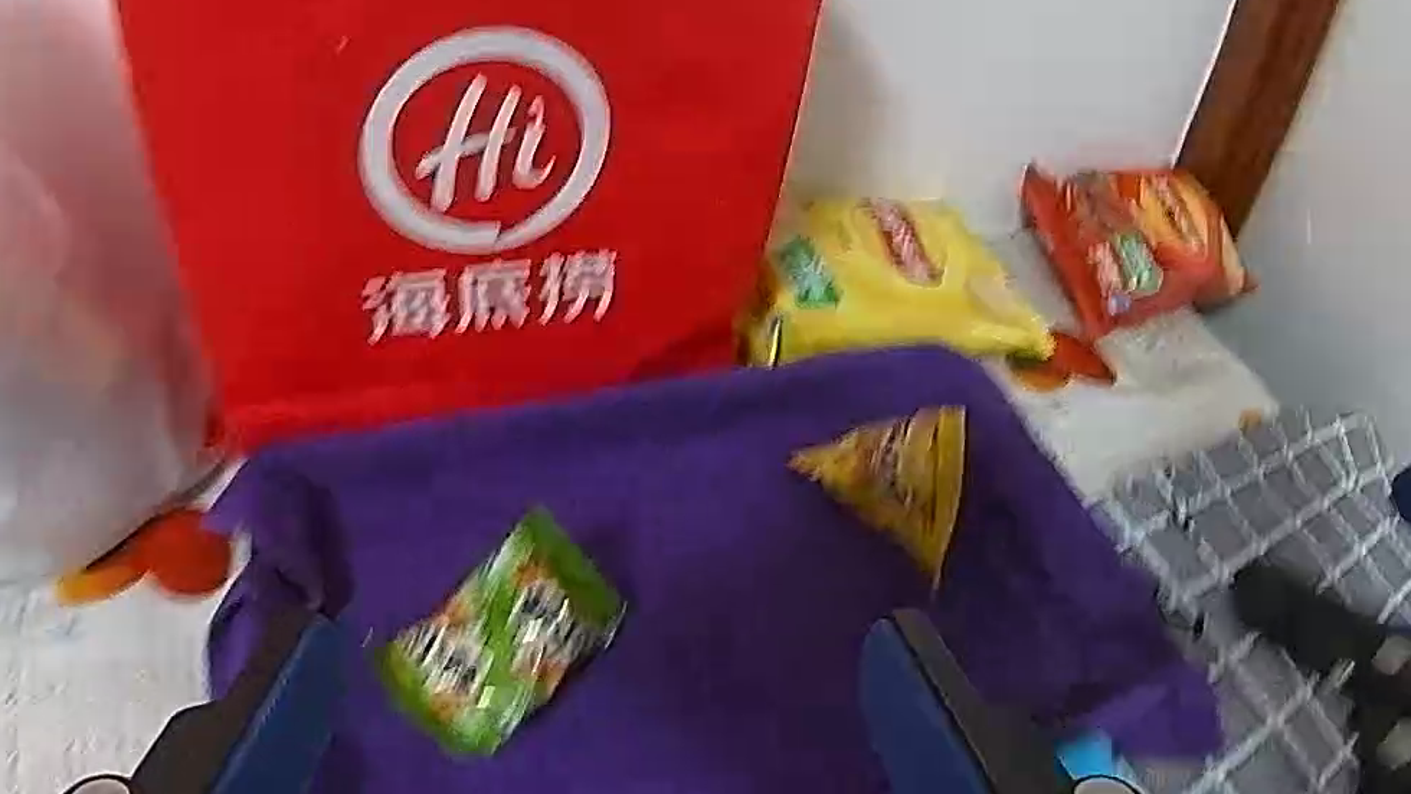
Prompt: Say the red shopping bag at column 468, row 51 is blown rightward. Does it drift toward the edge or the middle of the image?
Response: The middle

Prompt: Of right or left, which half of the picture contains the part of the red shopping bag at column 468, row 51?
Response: Left

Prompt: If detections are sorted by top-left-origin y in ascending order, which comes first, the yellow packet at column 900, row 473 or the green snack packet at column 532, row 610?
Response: The yellow packet

